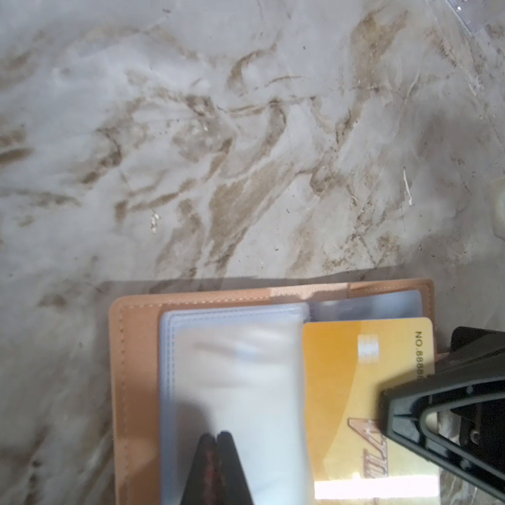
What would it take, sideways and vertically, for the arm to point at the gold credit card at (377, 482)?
right by 2.5 inches and down by 1.2 inches
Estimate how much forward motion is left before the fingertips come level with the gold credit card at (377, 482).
0.4 inches
